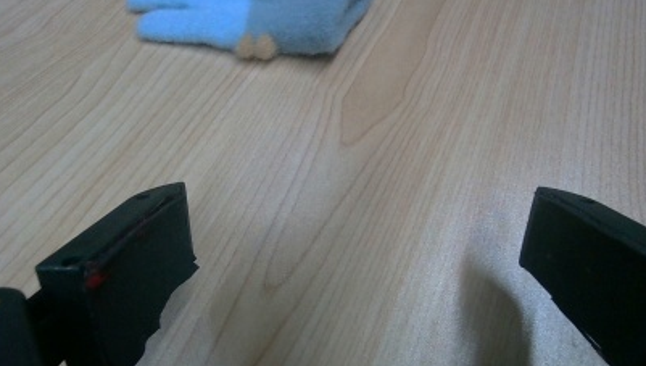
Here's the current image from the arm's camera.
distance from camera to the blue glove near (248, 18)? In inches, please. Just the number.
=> 6.3
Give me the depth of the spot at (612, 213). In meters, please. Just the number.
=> 0.071
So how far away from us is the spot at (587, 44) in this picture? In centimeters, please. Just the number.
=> 15.4
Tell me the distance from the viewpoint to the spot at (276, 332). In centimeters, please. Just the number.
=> 9.8
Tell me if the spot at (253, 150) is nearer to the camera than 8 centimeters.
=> no
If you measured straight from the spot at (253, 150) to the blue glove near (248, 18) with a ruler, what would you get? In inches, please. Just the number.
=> 2.7
